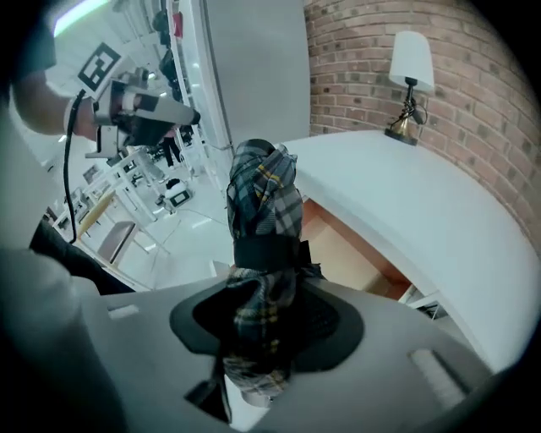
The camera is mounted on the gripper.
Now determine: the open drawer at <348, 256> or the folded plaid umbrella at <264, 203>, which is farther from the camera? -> open drawer
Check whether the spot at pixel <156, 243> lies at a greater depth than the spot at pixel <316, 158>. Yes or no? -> Yes.
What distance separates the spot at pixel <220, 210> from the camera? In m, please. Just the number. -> 1.295
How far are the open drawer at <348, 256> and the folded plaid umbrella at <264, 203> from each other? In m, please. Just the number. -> 0.292
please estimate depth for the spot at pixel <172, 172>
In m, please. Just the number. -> 2.208
